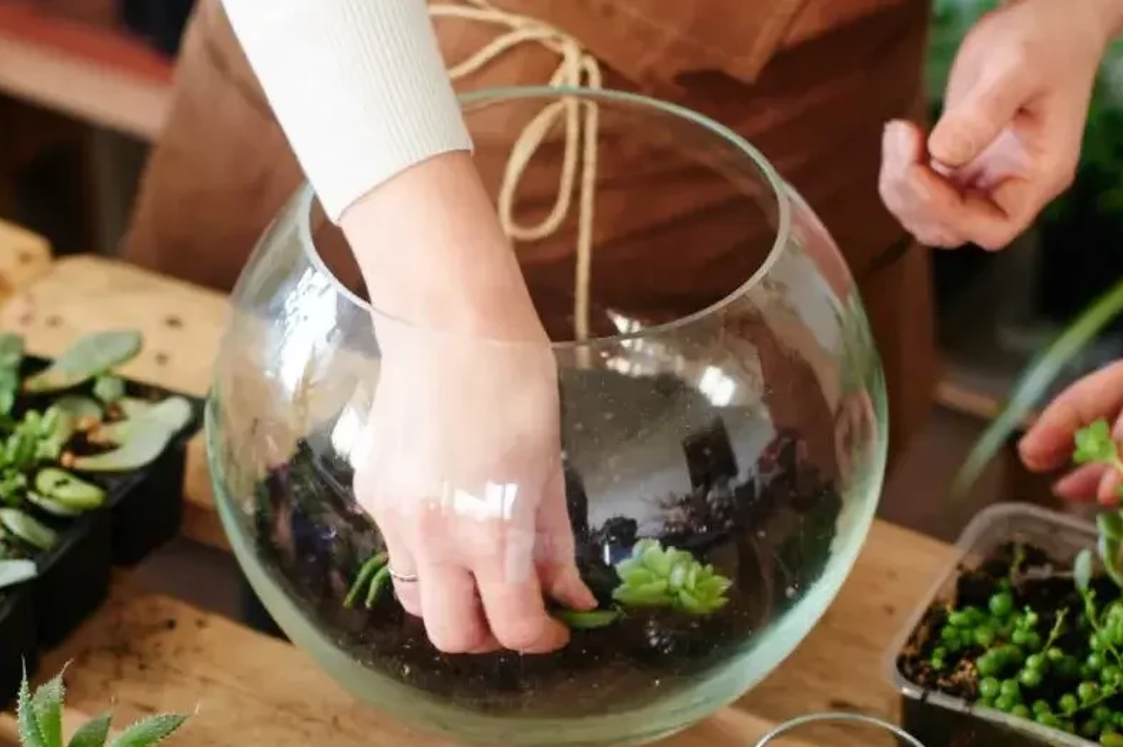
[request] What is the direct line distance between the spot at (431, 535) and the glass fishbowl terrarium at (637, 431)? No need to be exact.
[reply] ~9 cm
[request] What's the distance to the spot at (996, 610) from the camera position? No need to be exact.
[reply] ~108 cm
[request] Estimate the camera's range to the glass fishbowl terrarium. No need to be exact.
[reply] ~98 cm
